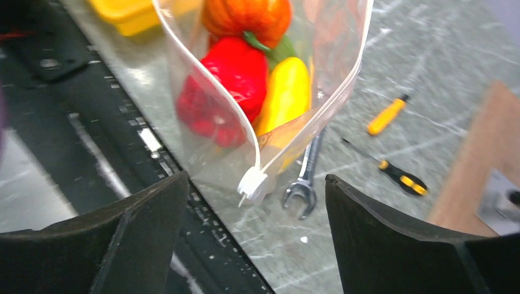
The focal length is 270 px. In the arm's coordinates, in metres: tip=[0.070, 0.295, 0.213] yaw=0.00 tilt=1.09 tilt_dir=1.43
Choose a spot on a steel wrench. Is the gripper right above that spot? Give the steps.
Steel wrench: pixel (300, 189)
Where the gripper would land: (220, 191)
Error right in the picture ≈ 0.110 m
Error up in the picture ≈ 0.003 m
Picture right, in the arm's axes = (cos(yaw), sin(yaw)) = (cos(0.00), sin(0.00)) = (1.000, 0.000)
Picture up, in the arm's axes = (-sin(yaw), cos(yaw)) = (0.000, 1.000)
Move = error right × picture right + error up × picture up = 0.110 × (1.000, 0.000) + 0.003 × (0.000, 1.000) = (0.110, 0.003) m
Target = tip + move = (0.070, 0.295) + (0.110, 0.003) = (0.180, 0.298) m
Distance to move = √(0.110² + 0.003²) = 0.110 m
Lined up (within 0.02 m)? 0.110 ≥ 0.02, so no
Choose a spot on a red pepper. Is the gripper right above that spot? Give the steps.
Red pepper: pixel (235, 62)
Where the gripper would land: (220, 191)
Error right in the picture ≈ -0.005 m, after correcting for the viewing angle (in raw pixels, the point is right of the landing spot)
Error up in the picture ≈ 0.096 m
Picture right, in the arm's axes = (cos(yaw), sin(yaw)) = (cos(0.00), sin(0.00)) = (1.000, 0.000)
Picture up, in the arm's axes = (-sin(yaw), cos(yaw)) = (0.000, 1.000)
Move = error right × picture right + error up × picture up = -0.005 × (1.000, 0.000) + 0.096 × (0.000, 1.000) = (-0.005, 0.096) m
Target = tip + move = (0.070, 0.295) + (-0.005, 0.096) = (0.065, 0.391) m
Distance to move = √((-0.005)² + 0.096²) = 0.096 m
Lined up (within 0.02 m)? 0.096 ≥ 0.02, so no
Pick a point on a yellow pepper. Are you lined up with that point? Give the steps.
Yellow pepper: pixel (287, 97)
Where the gripper would land: (220, 191)
Error right in the picture ≈ 0.045 m
Error up in the picture ≈ 0.078 m
Picture right, in the arm's axes = (cos(yaw), sin(yaw)) = (cos(0.00), sin(0.00)) = (1.000, 0.000)
Picture up, in the arm's axes = (-sin(yaw), cos(yaw)) = (0.000, 1.000)
Move = error right × picture right + error up × picture up = 0.045 × (1.000, 0.000) + 0.078 × (0.000, 1.000) = (0.045, 0.078) m
Target = tip + move = (0.070, 0.295) + (0.045, 0.078) = (0.115, 0.373) m
Distance to move = √(0.045² + 0.078²) = 0.090 m
Lined up (within 0.02 m)? 0.090 ≥ 0.02, so no
